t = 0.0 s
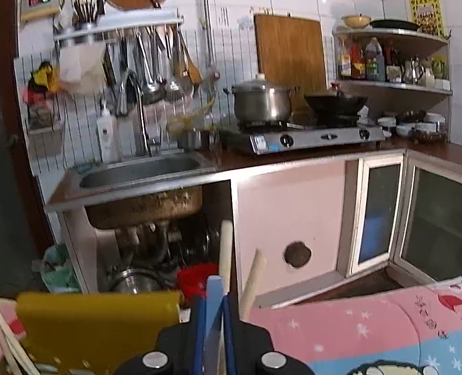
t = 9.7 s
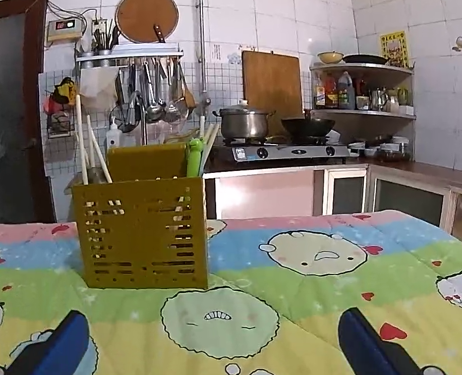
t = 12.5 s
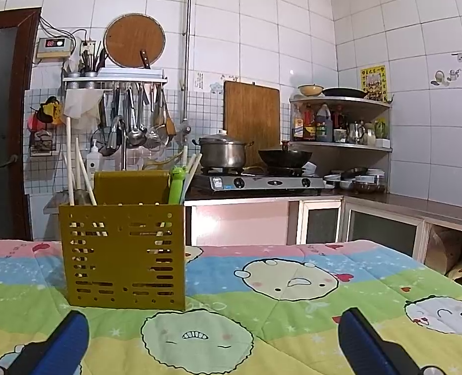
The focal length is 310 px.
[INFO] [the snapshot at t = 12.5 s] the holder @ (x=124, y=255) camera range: 33.0 centimetres
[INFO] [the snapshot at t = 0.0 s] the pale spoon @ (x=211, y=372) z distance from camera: 10.1 centimetres
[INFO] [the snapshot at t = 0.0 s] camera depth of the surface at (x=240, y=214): 112.7 centimetres
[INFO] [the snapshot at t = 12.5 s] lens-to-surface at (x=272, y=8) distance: 204.8 centimetres
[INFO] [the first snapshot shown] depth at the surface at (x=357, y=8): 167.3 centimetres
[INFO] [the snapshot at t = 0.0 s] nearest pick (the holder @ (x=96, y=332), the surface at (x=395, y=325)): the holder @ (x=96, y=332)
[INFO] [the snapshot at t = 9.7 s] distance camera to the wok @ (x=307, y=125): 160.2 centimetres
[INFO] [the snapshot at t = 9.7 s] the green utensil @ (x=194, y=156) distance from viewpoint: 36.7 centimetres
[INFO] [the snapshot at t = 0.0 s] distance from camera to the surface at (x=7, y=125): 115.2 centimetres
